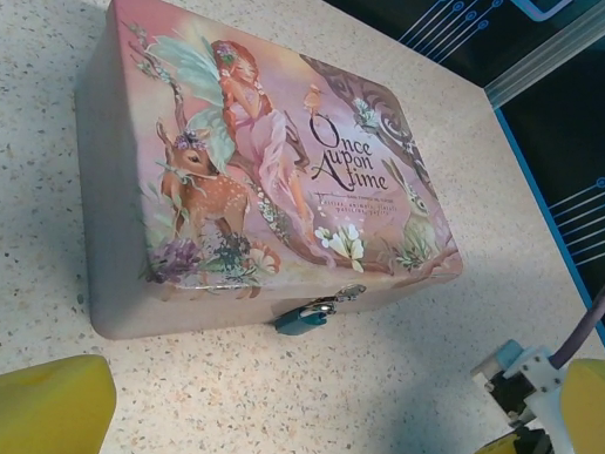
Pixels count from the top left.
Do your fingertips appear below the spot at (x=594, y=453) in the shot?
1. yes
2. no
2
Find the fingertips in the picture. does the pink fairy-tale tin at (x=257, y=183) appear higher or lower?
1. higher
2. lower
1
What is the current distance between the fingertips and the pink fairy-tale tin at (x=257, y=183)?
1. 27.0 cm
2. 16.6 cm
2
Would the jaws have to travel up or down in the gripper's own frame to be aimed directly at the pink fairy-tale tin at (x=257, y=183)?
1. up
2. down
2
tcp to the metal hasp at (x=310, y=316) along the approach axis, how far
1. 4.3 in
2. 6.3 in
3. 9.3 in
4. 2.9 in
2
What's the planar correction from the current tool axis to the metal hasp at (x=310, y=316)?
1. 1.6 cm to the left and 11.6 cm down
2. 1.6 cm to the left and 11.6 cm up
1
